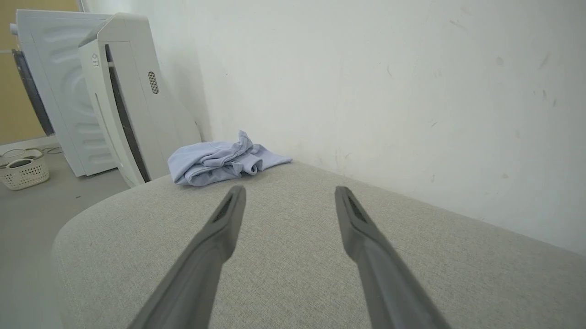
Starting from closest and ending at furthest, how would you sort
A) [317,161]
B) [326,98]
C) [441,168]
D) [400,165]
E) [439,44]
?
[439,44] < [441,168] < [400,165] < [326,98] < [317,161]

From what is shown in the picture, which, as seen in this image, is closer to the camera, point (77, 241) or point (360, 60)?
point (77, 241)

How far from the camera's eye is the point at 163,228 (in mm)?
353

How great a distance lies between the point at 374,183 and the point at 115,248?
592mm

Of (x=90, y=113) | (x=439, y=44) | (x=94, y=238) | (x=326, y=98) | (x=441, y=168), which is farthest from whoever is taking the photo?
(x=90, y=113)

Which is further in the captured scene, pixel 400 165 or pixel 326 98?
pixel 326 98

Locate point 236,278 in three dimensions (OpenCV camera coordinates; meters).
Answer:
(-0.064, 0.134, 0.263)

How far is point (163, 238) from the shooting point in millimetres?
335

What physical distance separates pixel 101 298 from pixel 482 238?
0.529m

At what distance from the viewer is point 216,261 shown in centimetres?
7.7

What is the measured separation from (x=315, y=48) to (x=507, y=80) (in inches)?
17.17

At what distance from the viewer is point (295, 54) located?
670mm

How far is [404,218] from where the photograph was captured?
36.7cm

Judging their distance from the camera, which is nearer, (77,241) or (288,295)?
(288,295)

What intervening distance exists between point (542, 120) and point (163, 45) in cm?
149.1

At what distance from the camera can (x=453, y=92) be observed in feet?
1.481

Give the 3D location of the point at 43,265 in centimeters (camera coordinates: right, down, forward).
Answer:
(-89.7, 36.9, 76.4)

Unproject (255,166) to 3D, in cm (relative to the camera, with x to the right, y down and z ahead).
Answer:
(-7.7, 0.6, 48.8)

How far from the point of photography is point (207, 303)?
2.63 inches

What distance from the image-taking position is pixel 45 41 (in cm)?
103.9

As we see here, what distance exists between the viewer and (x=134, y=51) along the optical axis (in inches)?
31.93

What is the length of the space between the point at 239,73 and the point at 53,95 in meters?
1.090

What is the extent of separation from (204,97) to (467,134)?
103.2 cm
